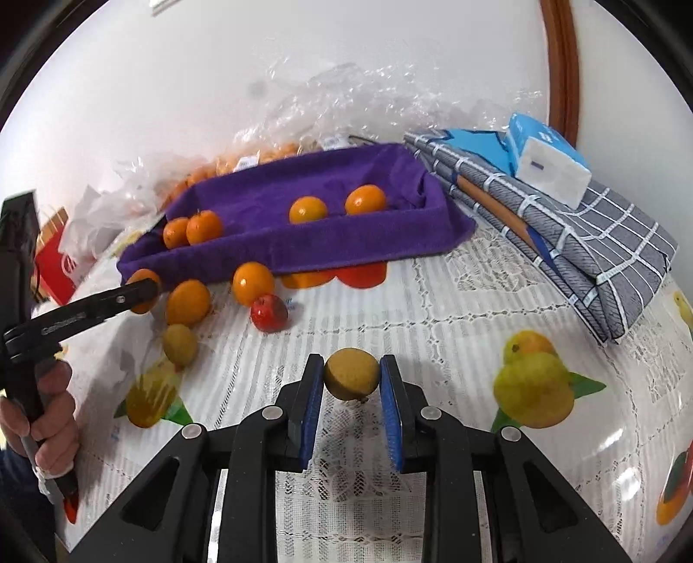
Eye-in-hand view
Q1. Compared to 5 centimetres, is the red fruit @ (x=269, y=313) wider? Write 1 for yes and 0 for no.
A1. 0

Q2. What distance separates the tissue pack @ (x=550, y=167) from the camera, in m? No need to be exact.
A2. That's 0.20 metres.

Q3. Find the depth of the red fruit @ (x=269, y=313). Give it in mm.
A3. Looks like 162 millimetres.

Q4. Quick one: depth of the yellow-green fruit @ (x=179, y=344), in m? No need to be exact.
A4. The camera is 0.15 metres from the yellow-green fruit @ (x=179, y=344).

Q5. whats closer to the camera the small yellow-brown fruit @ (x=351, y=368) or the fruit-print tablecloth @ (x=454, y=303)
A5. The small yellow-brown fruit is the nearer one.

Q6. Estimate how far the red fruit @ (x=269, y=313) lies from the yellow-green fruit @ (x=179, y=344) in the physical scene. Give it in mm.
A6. Looks like 68 millimetres.

